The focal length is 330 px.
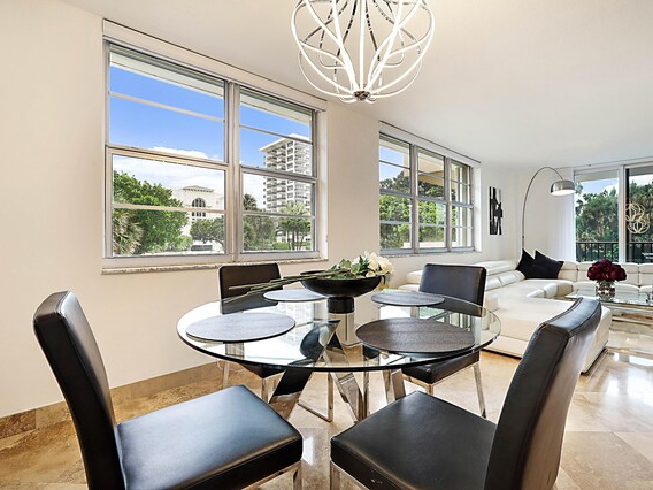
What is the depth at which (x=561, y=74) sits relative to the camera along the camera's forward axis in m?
2.63

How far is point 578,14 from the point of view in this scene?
1928mm

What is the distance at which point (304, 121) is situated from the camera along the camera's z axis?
3.31 metres

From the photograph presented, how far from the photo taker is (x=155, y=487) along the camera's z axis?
847 mm

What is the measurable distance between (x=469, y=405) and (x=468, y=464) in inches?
55.0

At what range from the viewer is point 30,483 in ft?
5.03

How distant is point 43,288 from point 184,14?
1.83 m

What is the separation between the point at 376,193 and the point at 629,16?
2389 millimetres

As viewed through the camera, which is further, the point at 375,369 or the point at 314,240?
the point at 314,240

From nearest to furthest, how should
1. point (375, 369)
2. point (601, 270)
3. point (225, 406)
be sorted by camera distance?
point (375, 369) < point (225, 406) < point (601, 270)

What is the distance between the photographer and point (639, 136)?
4.08 meters

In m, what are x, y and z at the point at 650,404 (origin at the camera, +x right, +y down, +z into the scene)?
(2.09, 1.03, 2.04)

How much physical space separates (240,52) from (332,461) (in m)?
2.64

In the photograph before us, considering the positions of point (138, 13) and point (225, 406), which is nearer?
point (225, 406)

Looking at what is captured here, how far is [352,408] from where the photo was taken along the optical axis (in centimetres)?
138

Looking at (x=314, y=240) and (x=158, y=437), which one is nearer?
(x=158, y=437)

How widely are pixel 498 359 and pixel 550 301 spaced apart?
41.6 inches

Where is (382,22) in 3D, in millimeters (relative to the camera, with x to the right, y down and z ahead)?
(358, -1412, 2085)

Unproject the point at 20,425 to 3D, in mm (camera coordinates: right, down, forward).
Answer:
(-1694, 997, 1927)

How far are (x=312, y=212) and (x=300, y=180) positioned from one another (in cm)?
34

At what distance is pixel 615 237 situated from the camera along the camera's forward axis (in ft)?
17.8

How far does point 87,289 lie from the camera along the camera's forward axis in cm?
211

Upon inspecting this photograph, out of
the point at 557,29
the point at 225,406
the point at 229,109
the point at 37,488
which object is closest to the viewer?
the point at 225,406
